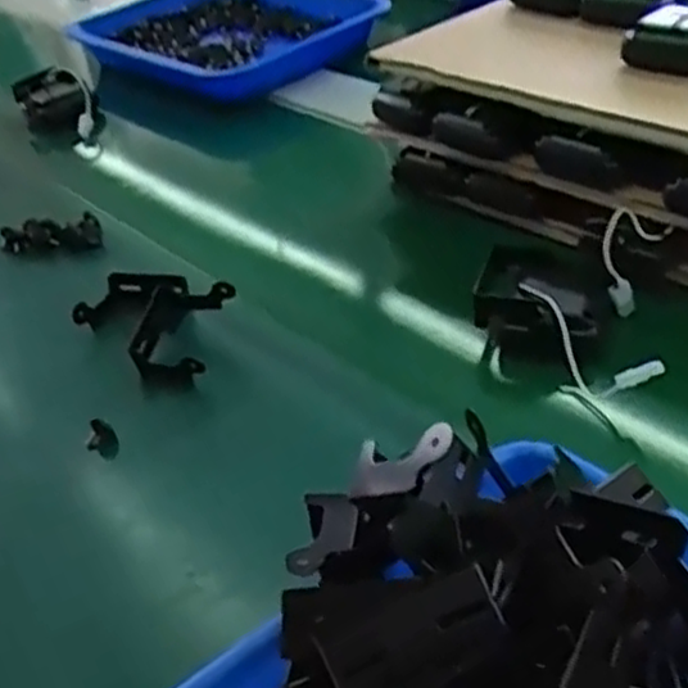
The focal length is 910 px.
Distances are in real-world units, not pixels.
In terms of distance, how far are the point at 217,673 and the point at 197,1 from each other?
3.427 ft

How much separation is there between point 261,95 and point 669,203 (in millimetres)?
563

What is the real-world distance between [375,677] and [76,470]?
0.294 metres

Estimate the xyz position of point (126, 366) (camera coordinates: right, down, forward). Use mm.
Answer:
(-158, 16, 659)

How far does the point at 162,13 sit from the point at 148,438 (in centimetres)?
86.7

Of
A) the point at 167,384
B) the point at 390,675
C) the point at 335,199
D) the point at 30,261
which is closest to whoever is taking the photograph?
the point at 390,675

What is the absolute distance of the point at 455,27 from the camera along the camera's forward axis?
29.67 inches

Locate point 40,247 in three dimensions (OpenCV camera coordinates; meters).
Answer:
(-0.268, -0.086, 0.802)

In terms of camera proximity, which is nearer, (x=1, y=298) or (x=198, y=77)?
(x=1, y=298)

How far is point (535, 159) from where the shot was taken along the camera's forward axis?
0.640 metres

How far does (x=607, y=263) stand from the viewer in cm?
57.7

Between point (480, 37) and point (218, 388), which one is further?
point (480, 37)

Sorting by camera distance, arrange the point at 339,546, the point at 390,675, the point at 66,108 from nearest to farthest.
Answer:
the point at 390,675, the point at 339,546, the point at 66,108

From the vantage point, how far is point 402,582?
13.70 inches

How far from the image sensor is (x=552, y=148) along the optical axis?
0.630m

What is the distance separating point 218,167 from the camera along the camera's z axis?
1165 mm

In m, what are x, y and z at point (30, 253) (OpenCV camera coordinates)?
(-0.276, -0.080, 0.797)

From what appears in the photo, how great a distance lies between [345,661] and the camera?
1.128 feet

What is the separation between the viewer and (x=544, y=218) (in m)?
0.667

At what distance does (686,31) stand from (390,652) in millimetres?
473

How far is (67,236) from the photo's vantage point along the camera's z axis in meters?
0.779

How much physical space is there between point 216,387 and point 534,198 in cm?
27.1

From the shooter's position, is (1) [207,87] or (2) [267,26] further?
(2) [267,26]
